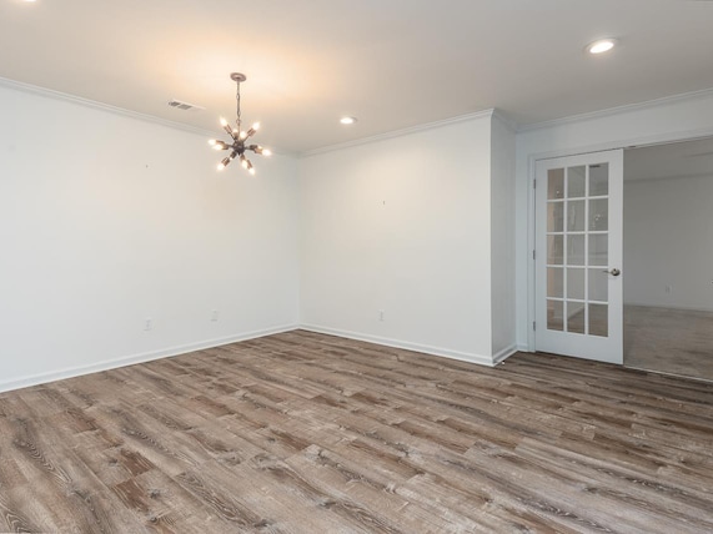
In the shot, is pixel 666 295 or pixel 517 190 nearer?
pixel 517 190

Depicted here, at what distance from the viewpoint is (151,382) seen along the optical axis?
3.63m

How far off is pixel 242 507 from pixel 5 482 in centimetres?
130

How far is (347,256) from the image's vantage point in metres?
5.43

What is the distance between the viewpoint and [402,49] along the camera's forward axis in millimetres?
2813

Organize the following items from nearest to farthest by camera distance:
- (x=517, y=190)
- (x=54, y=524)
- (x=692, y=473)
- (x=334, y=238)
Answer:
1. (x=54, y=524)
2. (x=692, y=473)
3. (x=517, y=190)
4. (x=334, y=238)

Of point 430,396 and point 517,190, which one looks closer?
point 430,396

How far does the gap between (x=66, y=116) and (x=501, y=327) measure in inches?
191

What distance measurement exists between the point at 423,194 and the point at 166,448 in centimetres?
352

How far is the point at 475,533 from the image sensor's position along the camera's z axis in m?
1.72

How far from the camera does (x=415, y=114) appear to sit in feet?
13.7

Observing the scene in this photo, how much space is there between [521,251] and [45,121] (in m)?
5.03

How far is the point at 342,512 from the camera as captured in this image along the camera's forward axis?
1863 millimetres

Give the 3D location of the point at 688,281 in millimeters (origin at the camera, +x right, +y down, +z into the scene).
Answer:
(6272, 270, 7490)

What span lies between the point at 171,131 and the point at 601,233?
484cm

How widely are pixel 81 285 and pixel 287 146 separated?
3.04m

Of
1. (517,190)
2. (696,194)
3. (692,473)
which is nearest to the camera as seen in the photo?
(692,473)

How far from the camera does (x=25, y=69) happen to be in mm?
3150

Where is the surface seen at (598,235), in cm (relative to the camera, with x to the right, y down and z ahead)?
(258, -34, 422)

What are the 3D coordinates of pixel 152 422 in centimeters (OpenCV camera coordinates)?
(-144, 110, 279)

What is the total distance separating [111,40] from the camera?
2.70 meters

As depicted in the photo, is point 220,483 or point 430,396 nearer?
point 220,483

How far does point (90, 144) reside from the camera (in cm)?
389
